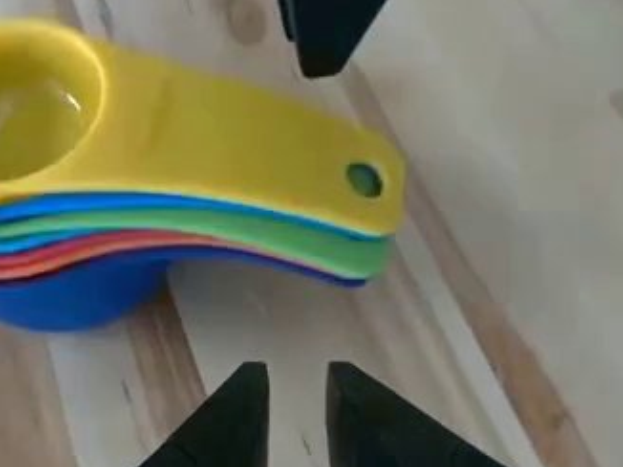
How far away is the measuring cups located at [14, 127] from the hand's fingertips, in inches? 4 in
